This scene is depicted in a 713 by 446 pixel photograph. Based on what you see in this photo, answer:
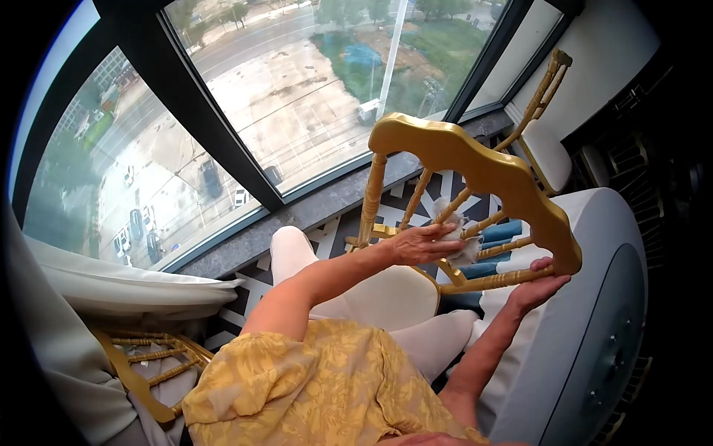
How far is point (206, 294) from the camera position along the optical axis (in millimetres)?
710

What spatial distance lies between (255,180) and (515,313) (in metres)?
0.774

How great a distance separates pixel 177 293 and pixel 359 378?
0.684 metres

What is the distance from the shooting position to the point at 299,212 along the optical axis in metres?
0.988

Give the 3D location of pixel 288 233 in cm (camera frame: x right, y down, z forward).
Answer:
(-22.2, 4.6, 70.9)

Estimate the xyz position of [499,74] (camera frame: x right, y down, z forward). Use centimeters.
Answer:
(106.3, -108.2, 120.2)

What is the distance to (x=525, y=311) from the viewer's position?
30.8cm

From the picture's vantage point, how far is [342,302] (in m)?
0.580

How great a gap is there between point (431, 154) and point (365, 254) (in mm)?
235

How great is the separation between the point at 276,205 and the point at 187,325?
676mm

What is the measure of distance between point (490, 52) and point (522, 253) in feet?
2.576

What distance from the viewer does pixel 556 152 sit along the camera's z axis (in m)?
0.836

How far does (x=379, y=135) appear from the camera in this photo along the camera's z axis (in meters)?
0.289

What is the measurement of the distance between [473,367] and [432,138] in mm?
406

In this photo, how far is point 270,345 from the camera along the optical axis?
20.4 cm

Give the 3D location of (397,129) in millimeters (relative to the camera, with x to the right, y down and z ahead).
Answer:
(52, -115, 275)

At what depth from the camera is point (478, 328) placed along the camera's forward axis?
59.0cm

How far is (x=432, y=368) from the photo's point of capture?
1.651ft
